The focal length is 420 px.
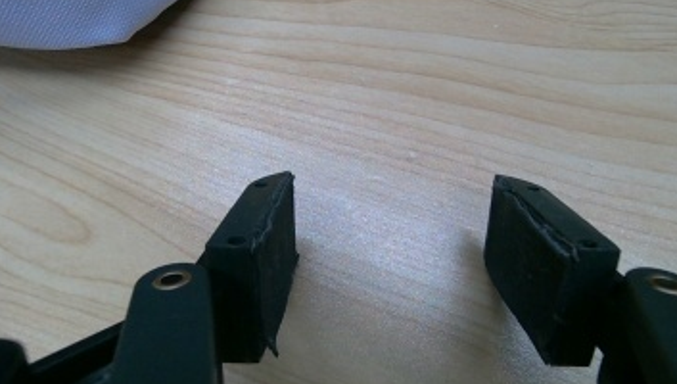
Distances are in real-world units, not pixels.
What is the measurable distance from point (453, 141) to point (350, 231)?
1.72 inches

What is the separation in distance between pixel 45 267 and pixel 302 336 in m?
0.07

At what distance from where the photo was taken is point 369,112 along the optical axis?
13.3 cm

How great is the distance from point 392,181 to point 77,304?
88mm

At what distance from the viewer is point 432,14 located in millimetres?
156

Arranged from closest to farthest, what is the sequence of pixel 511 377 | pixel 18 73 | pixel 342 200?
pixel 511 377, pixel 342 200, pixel 18 73

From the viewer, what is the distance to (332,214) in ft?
0.38

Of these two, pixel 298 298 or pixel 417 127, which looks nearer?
pixel 298 298

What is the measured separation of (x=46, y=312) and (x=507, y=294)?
111 millimetres

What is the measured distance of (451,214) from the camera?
0.377ft

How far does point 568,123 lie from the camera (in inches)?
5.06

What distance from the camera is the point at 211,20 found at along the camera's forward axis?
158mm

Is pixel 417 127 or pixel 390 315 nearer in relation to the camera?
pixel 390 315

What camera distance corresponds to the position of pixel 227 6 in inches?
6.35

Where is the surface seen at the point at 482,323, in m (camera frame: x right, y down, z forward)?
(0.035, 0.032, 0.100)

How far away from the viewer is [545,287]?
70 millimetres

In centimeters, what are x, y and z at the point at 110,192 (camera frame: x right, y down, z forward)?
(-6.5, 0.0, 12.2)
